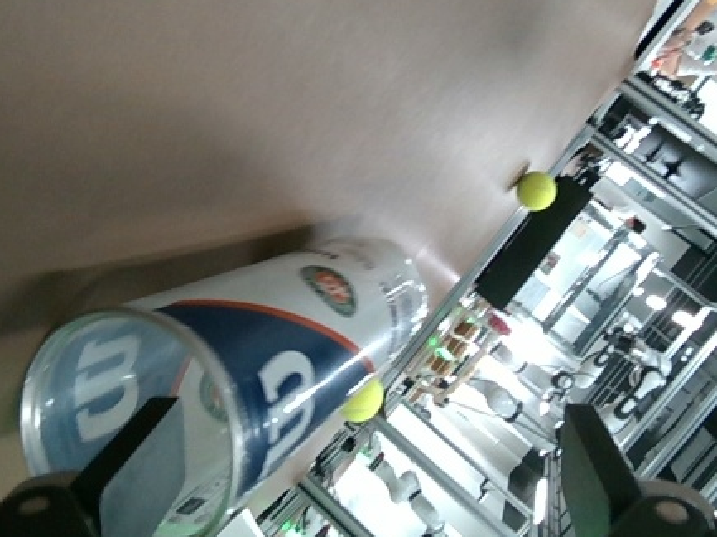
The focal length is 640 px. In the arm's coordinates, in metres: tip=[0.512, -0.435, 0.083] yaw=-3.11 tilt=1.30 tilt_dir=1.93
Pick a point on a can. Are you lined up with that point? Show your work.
Can: pixel (235, 363)
Where the gripper would land, going straight down: (124, 215)
Gap right in the image ≈ -0.011 m (as if seen from straight overhead; perspective puts the point's pixel right of the landing spot)
Gap up in the image ≈ -0.018 m
Image right, in the arm's axes = (cos(yaw), sin(yaw)) = (cos(-3.11), sin(-3.11)) = (-1.000, -0.032)
Image up, in the arm's axes = (-sin(yaw), cos(yaw)) = (0.032, -1.000)
Move = gap right * image right + gap up * image up = -0.011 * (-1.000, -0.032) + (-0.018) * (0.032, -1.000) = (0.010, 0.018) m
Goal = tip + move = (0.512, -0.435) + (0.010, 0.018) = (0.522, -0.417) m
Distance to move = sqrt(0.010^2 + 0.018^2) = 0.021 m
Lined up (within 0.02 m)? 0.021 >= 0.02, so no
